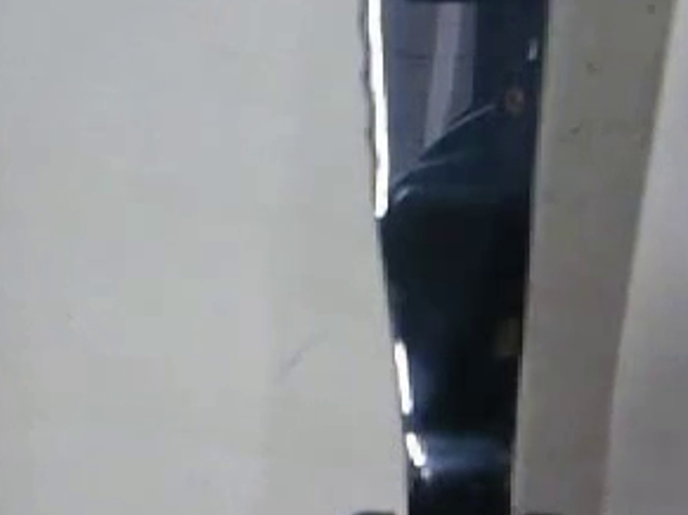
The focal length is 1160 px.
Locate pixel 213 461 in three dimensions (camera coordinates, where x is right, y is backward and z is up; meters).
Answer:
(-0.018, -0.166, -0.029)

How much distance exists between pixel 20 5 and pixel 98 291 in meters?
0.042

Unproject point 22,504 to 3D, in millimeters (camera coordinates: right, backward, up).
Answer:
(-49, -183, -38)

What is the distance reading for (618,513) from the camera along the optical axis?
13.9cm

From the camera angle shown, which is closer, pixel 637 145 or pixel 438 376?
pixel 438 376

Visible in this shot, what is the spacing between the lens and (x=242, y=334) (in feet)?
0.527

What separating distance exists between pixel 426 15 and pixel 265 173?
0.207ft

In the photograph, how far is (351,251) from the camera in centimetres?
15.1

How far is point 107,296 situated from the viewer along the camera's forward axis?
170 mm

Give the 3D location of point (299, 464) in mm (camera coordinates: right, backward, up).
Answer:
(-6, -159, -28)

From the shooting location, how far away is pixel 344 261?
15.2 centimetres

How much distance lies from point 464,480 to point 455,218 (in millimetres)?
24

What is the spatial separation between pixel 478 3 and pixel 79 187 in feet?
0.295

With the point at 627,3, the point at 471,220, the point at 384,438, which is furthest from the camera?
the point at 384,438

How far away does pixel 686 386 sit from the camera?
0.438ft

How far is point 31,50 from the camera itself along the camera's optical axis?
0.560 feet

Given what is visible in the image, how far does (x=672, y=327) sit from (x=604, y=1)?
0.038 metres

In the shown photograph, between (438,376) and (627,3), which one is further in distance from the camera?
(627,3)

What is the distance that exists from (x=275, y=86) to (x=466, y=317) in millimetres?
62

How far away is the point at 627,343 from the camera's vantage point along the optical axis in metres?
0.136

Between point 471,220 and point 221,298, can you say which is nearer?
point 471,220

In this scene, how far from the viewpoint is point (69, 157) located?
170 mm

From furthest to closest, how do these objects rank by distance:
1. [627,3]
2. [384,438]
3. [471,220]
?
[384,438] > [627,3] > [471,220]
